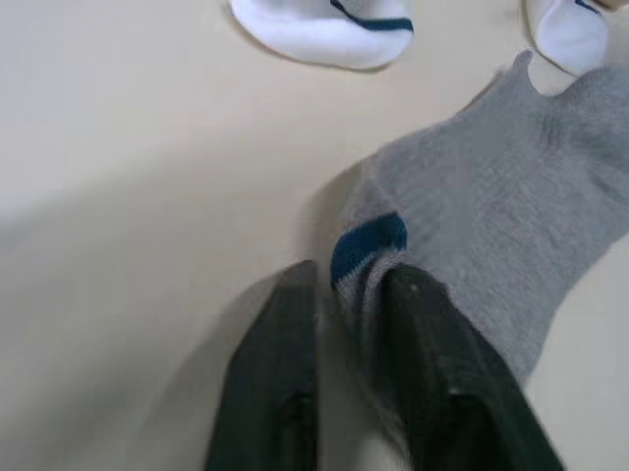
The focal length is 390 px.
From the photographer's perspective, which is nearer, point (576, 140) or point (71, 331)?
point (71, 331)

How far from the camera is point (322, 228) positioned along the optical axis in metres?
0.110

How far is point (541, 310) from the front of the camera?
0.386 ft

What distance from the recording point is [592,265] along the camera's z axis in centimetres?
13.9

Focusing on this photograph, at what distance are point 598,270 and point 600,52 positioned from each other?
0.179 m

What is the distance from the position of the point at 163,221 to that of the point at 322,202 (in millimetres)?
44

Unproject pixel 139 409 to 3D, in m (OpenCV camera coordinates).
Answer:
(-0.036, 0.036, 0.079)

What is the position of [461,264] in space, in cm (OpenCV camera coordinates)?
(4.3, 0.9, 11.3)

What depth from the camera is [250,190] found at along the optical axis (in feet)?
0.363

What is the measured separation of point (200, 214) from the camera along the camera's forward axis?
0.103 meters

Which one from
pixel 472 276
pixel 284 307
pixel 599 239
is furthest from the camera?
pixel 599 239

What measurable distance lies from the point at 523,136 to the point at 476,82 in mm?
41

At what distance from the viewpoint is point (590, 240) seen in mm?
143

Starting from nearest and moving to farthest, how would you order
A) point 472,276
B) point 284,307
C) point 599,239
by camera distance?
point 284,307 → point 472,276 → point 599,239

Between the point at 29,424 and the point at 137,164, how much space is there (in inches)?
2.47

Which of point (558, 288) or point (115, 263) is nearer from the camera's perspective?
point (115, 263)

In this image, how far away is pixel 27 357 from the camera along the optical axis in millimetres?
76

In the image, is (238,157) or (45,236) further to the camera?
(238,157)

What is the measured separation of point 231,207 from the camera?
106mm

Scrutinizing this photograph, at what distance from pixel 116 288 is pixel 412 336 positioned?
6.5 centimetres

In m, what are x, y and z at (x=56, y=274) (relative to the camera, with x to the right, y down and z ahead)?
(-0.057, 0.009, 0.085)

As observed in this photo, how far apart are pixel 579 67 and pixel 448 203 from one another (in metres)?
0.180

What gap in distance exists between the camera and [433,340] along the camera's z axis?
0.066 m
